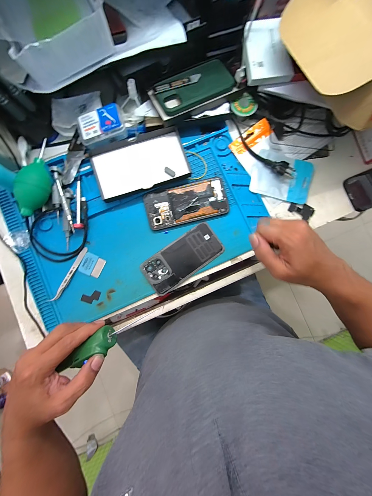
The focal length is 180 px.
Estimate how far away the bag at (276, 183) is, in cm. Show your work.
Endpoints: (252, 168), (310, 185)
True size: about 12.4 cm
Apparent size = sqrt((310 - 252)^2 + (185 - 168)^2) = 60 px
Depth = focal length * true size / apparent size = 180 * 12.4 / 60 = 37.2 cm
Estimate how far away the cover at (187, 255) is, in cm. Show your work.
Endpoints: (149, 282), (216, 235)
True size: about 15.9 cm
Apparent size = sqrt((216 - 149)^2 + (282 - 235)^2) = 82 px
Depth = focal length * true size / apparent size = 180 * 15.9 / 82 = 34.9 cm
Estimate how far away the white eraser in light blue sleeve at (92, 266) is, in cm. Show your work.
Endpoints: (81, 261), (102, 271)
True size: about 4.3 cm
Apparent size = sqrt((102 - 81)^2 + (271 - 261)^2) = 23 px
Depth = focal length * true size / apparent size = 180 * 4.3 / 23 = 33.7 cm
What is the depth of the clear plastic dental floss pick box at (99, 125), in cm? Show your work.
Endpoints: (78, 131), (123, 119)
True size: about 8.8 cm
Apparent size = sqrt((123 - 78)^2 + (131 - 119)^2) = 47 px
Depth = focal length * true size / apparent size = 180 * 8.8 / 47 = 33.7 cm
